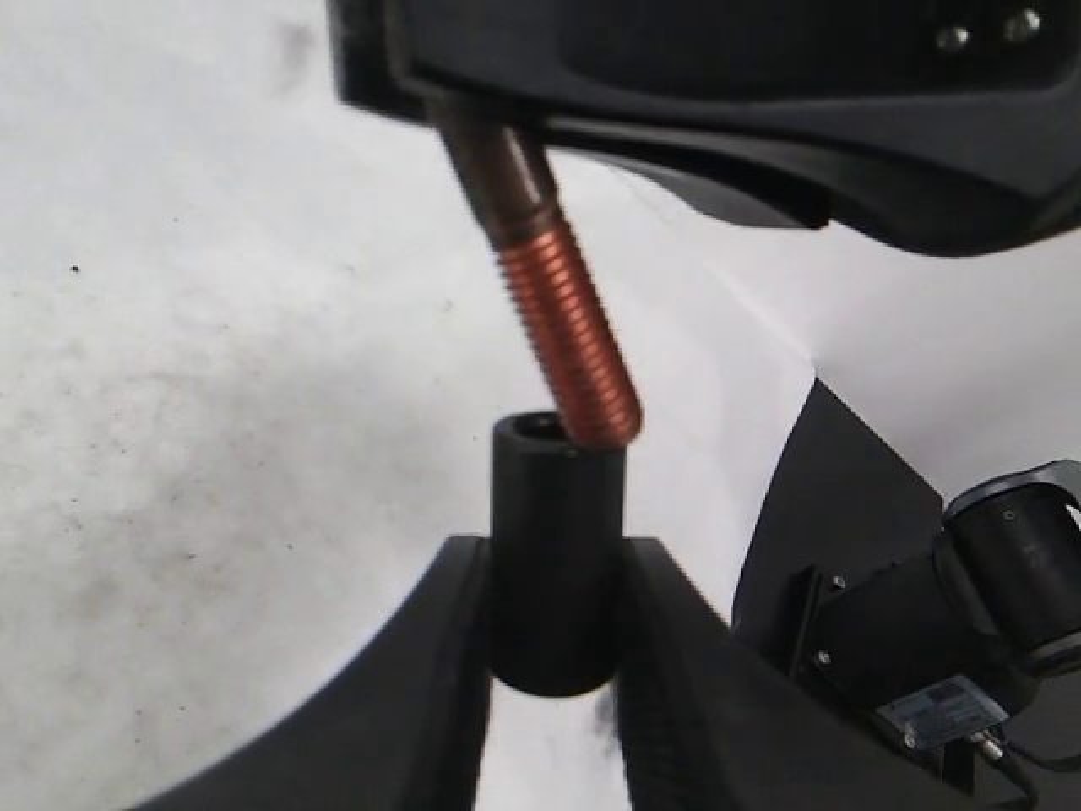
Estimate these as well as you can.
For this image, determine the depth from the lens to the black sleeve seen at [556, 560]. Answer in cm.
~10.3 centimeters.

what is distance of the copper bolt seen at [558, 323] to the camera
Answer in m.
~0.089 meters.

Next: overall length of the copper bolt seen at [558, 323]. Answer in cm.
~4.2 centimeters.

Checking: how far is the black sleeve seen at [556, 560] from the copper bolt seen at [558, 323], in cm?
~3.2 centimeters.

